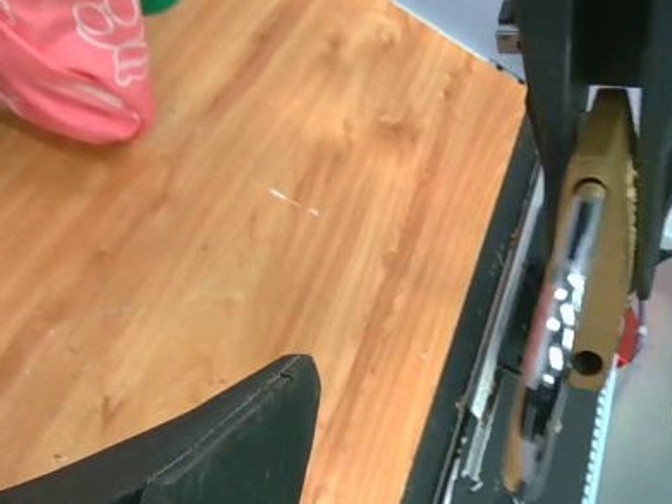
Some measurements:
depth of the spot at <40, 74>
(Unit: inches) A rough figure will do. ~18 inches.
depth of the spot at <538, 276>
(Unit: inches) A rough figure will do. ~27 inches.
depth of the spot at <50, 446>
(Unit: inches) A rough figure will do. ~19 inches.
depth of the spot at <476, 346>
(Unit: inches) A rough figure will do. ~25 inches.
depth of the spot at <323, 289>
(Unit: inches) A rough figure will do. ~24 inches.
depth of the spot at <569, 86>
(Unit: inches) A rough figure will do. ~7 inches.
